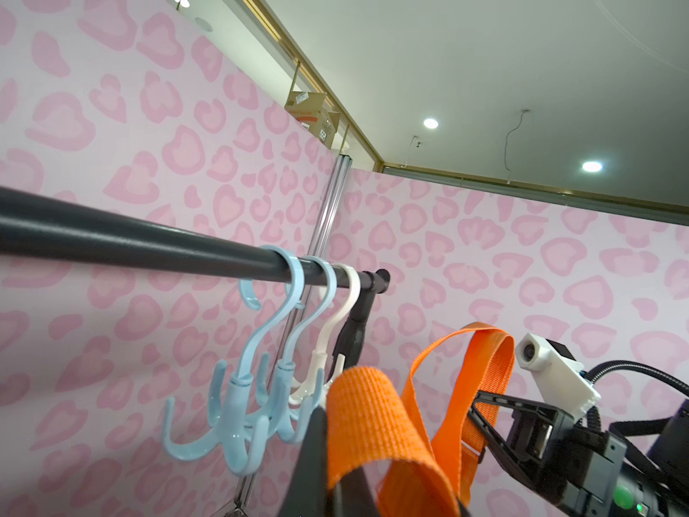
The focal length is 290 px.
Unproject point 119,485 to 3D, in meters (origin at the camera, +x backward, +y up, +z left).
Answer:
(-0.487, -0.376, 0.398)

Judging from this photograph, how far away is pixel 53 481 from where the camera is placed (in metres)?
0.396

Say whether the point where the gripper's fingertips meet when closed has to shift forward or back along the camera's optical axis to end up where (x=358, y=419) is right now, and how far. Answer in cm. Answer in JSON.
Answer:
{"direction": "back", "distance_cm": 1.7}

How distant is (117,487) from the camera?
48.6 centimetres

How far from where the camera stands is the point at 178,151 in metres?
0.437

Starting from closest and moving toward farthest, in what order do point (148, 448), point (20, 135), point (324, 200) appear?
1. point (20, 135)
2. point (148, 448)
3. point (324, 200)

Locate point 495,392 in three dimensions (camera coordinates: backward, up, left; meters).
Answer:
(-0.287, -0.121, -0.143)

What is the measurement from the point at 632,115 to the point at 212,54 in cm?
219.5

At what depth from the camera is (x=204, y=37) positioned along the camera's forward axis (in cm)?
42.4

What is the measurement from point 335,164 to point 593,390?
2.177 ft

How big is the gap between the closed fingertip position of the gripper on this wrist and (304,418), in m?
0.159

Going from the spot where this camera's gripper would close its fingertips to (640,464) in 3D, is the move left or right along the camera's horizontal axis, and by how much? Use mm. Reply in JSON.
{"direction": "right", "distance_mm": 247}

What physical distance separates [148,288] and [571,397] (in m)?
0.565

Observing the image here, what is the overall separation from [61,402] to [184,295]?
0.682ft

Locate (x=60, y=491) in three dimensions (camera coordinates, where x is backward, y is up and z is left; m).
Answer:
(-0.408, -0.328, 0.426)

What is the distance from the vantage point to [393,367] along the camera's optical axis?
69.4cm

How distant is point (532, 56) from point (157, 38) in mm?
1809

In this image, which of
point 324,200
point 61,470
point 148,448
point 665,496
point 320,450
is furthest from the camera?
point 324,200

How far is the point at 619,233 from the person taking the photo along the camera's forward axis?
0.554 metres

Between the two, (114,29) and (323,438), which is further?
(114,29)

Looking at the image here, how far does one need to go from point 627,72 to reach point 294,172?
1.756m

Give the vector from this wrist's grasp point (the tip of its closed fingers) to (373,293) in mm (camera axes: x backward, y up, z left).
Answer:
(-244, 12, -39)

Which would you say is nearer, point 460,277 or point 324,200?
point 460,277

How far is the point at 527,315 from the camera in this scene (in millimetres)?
601

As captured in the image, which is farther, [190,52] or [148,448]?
[148,448]

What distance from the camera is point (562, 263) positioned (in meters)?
0.585

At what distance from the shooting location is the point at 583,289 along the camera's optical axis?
56.9 centimetres
